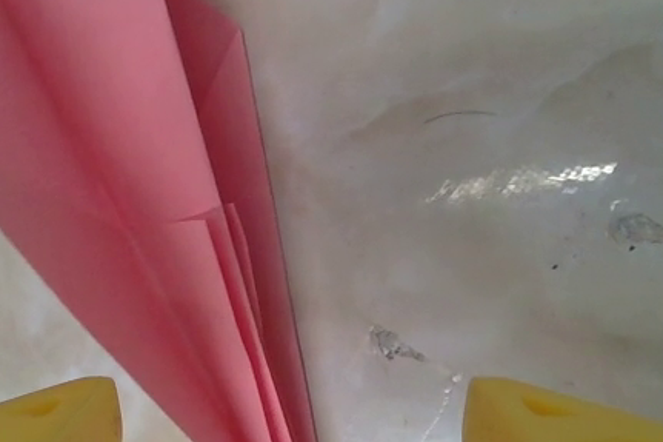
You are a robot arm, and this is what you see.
1. What lateral and vertical jog brings the TCP onto the line toward the paper seen at x=89, y=102 in inches? Roughly is fine.
Left 2 in, up 1 in
